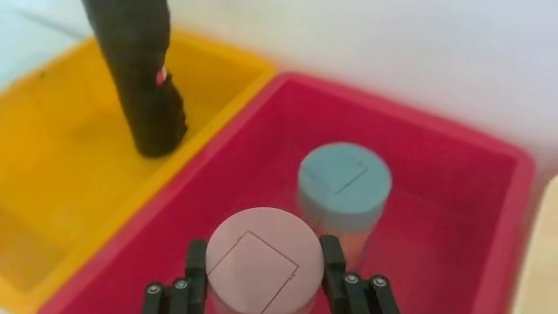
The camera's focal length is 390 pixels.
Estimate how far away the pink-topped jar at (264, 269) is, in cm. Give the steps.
True size: about 4.8 cm
Endpoints: (206, 269), (324, 269)
Apparent size = 324 - 206 = 118 px
Distance from the camera = focal length * true size / apparent size = 390 * 4.8 / 118 = 15.9 cm
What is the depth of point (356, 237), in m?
0.226
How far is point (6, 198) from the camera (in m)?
0.355
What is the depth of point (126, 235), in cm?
24.5
